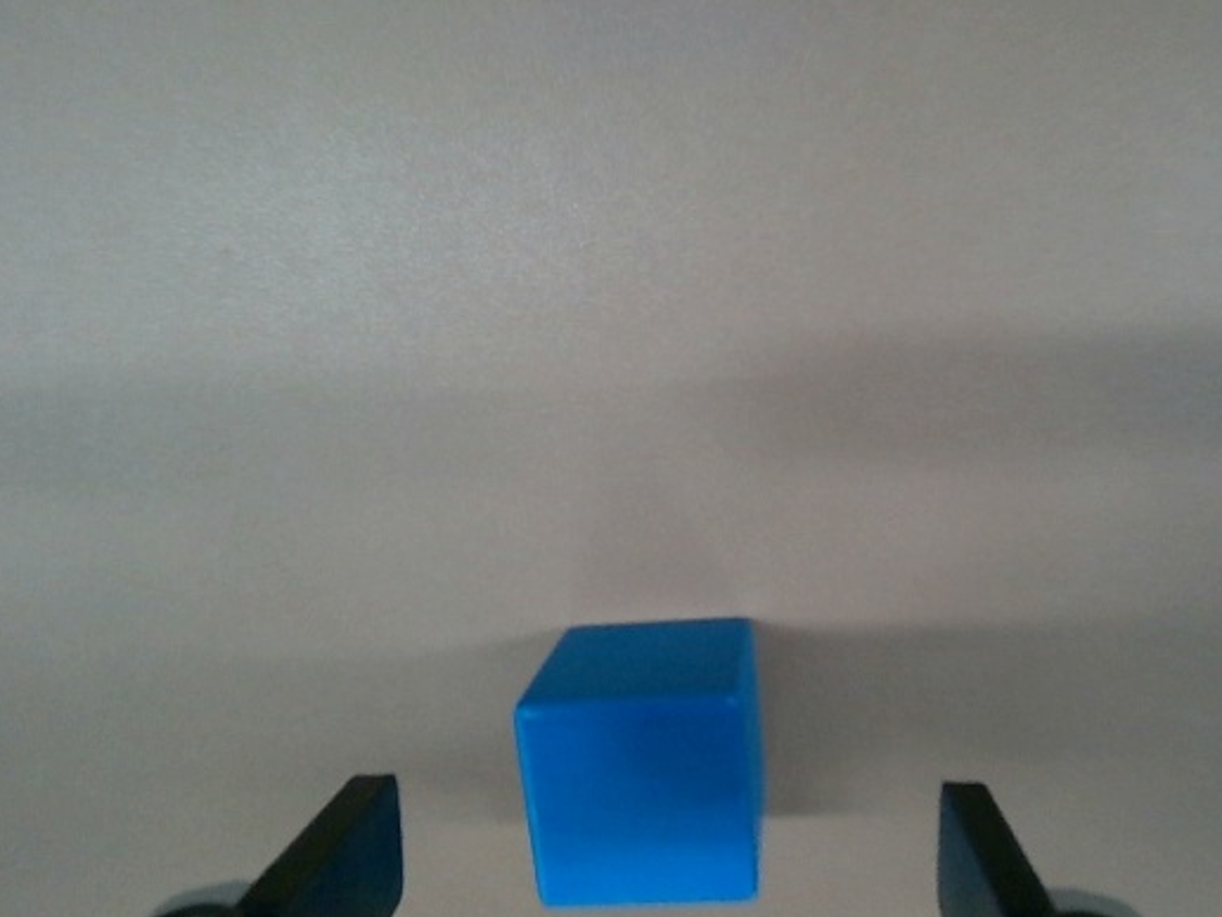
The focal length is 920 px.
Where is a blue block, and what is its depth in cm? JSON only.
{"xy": [645, 766], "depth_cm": 20.0}
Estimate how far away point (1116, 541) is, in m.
0.235
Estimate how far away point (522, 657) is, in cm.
24.9
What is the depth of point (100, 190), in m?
0.231
